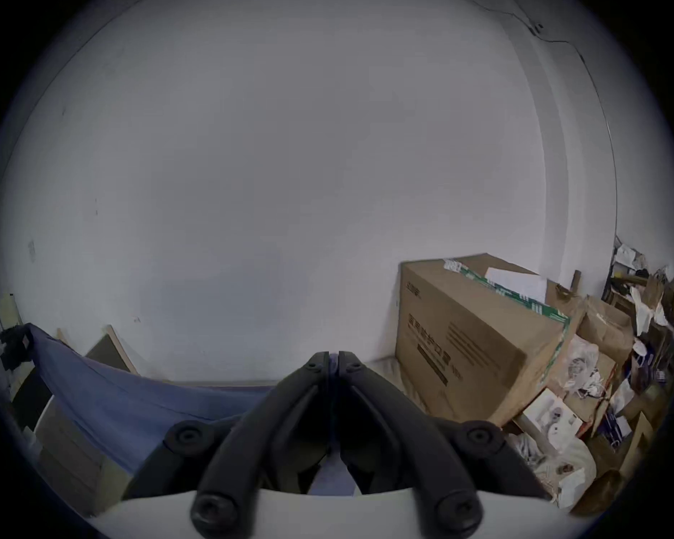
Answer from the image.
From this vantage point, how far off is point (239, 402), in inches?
approximately 28.2 inches
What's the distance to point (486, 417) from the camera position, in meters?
approximately 0.348 meters
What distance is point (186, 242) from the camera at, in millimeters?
approximately 616 millimeters
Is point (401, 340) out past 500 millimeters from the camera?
yep
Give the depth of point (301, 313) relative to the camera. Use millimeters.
approximately 800 millimeters
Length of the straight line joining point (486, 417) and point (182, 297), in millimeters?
approximately 1109 millimeters
